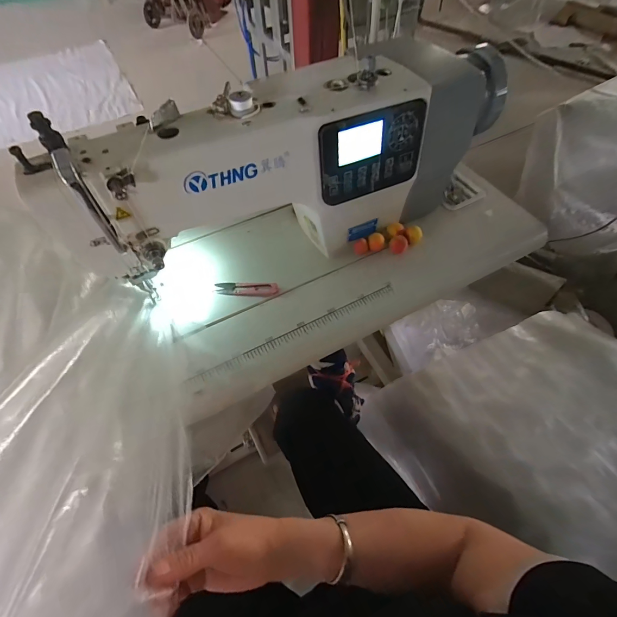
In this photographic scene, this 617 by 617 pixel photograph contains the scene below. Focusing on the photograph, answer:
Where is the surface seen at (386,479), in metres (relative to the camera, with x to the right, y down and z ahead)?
(0.130, 0.285, 0.547)

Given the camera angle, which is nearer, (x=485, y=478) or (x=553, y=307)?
(x=485, y=478)

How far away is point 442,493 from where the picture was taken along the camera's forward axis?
2.215 ft

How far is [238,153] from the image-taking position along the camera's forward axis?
0.381 metres

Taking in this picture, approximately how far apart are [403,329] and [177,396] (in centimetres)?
85.8

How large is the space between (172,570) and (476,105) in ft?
2.060

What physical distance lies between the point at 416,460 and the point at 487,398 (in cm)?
20.3

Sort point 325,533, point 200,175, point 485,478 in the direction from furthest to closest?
point 485,478, point 200,175, point 325,533

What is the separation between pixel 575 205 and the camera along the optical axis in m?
1.359

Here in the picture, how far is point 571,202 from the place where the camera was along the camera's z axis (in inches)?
54.17

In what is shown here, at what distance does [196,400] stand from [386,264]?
0.362m

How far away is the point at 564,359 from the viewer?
2.419 feet

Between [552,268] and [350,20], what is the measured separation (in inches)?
34.32

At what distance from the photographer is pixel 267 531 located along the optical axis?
315 millimetres

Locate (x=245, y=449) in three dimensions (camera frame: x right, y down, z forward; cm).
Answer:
(-19.3, 43.8, 103.1)

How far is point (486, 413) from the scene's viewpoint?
684 mm

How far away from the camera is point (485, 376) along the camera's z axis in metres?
0.748

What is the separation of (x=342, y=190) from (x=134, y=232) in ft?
0.845

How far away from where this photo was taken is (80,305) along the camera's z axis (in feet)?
1.629

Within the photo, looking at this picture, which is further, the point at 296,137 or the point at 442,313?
the point at 442,313

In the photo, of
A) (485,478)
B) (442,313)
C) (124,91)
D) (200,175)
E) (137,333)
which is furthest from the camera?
(124,91)

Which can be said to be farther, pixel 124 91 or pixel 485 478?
pixel 124 91

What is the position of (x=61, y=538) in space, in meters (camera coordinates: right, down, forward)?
(-0.195, 0.183, 0.265)
